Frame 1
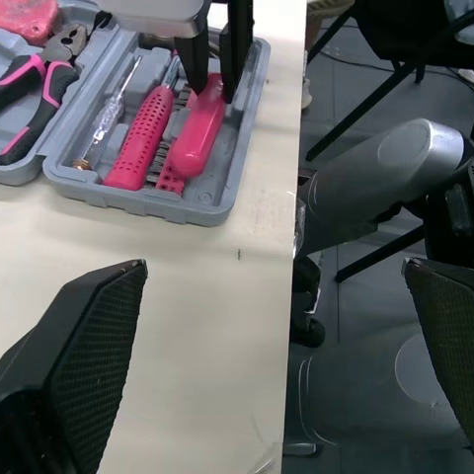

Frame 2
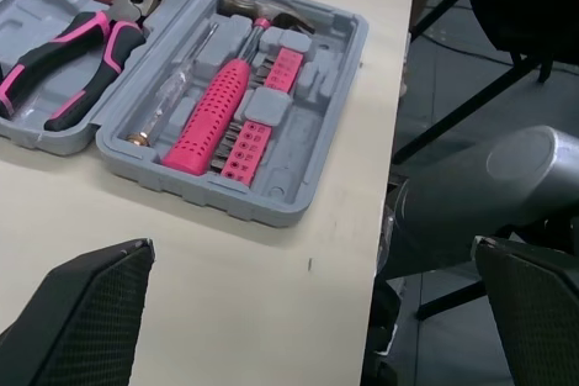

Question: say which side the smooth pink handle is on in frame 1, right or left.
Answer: left

